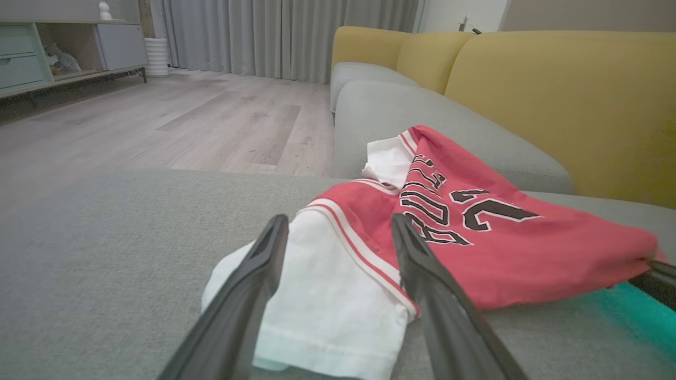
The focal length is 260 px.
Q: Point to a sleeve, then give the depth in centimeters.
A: [317, 295], 16.3 centimeters
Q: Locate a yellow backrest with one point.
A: [554, 95]
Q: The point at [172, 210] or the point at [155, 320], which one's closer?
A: the point at [155, 320]
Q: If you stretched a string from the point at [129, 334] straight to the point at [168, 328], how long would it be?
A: roughly 2.2 centimeters
